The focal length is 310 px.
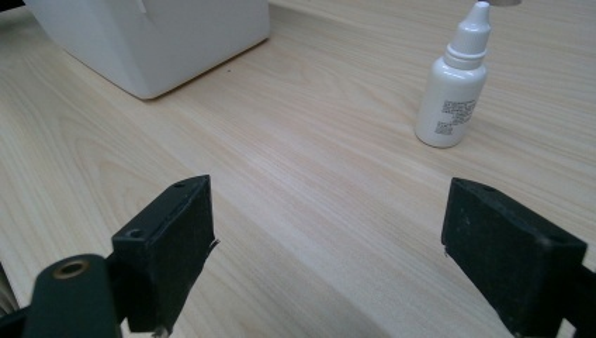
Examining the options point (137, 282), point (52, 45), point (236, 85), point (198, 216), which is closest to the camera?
point (137, 282)

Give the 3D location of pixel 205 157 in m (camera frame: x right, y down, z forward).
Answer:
(-0.063, -0.009, 0.212)

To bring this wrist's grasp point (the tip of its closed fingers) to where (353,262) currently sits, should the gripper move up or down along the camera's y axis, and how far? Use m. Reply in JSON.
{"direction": "down", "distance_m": 0.038}

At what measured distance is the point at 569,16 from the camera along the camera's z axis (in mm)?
327

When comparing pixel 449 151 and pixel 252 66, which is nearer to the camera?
pixel 449 151

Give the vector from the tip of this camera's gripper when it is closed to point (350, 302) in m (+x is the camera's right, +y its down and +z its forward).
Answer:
(0.016, 0.053, 0.028)

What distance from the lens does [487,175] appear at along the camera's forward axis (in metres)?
0.19

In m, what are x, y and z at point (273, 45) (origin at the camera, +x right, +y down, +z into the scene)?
(-0.025, -0.130, 0.320)

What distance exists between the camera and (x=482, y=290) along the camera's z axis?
8.1 cm

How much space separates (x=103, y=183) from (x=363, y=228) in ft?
0.56

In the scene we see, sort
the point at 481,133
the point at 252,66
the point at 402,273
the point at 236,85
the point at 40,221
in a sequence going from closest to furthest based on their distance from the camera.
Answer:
the point at 402,273 → the point at 40,221 → the point at 481,133 → the point at 236,85 → the point at 252,66

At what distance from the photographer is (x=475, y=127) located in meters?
0.22

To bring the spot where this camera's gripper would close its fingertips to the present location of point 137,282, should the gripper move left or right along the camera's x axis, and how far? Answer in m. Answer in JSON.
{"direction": "left", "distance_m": 0.043}

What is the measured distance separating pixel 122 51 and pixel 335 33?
21.2 centimetres

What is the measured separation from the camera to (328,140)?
216 millimetres

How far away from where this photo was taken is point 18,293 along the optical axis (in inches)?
6.04

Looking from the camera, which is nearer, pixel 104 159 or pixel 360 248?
pixel 360 248

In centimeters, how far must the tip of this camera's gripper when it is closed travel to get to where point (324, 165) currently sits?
8.9

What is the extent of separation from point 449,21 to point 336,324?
0.34 meters

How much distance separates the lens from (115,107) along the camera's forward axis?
26.0 centimetres

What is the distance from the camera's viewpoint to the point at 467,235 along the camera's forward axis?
3.41 inches

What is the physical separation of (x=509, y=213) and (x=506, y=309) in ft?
0.07

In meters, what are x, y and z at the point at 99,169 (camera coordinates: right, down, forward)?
(-0.137, 0.000, 0.210)

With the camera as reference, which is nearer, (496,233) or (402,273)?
(496,233)

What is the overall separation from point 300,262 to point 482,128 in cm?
16.2

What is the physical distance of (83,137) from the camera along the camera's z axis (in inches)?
9.26

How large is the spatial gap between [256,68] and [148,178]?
0.484 ft
